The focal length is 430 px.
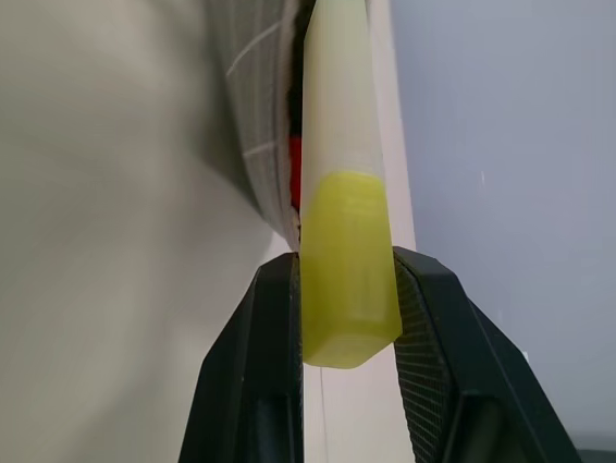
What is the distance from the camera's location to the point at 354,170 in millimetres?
97

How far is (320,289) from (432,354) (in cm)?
2.6

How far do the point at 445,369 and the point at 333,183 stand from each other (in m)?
0.048

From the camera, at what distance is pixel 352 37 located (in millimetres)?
126

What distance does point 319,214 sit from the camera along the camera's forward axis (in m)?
0.093

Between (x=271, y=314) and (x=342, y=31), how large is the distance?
3.63 inches

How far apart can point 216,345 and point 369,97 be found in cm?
7.9

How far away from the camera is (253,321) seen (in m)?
0.070

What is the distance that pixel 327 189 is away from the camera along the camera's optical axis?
3.77 inches

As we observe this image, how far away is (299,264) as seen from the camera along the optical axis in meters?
0.094

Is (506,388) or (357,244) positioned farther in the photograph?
(357,244)

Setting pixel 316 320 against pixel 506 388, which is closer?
pixel 506 388

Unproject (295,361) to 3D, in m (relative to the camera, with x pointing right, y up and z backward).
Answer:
(-0.002, -0.019, -0.064)

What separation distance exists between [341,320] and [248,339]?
0.063ft

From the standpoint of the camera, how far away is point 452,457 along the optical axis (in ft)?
0.209

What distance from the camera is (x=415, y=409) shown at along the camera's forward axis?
0.242ft

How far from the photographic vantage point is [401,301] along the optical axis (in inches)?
3.26

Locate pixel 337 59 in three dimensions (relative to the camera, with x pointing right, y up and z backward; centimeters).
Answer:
(0.8, 4.8, -12.2)

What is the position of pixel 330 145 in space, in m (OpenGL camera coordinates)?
(0.005, 0.021, -0.103)

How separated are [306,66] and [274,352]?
0.097m
